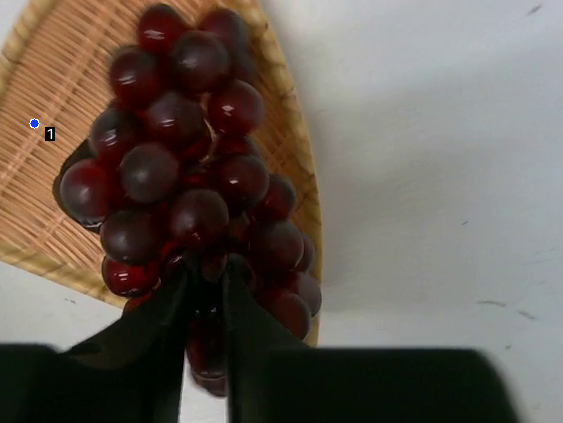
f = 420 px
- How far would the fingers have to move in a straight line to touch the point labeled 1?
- 15.9 centimeters.
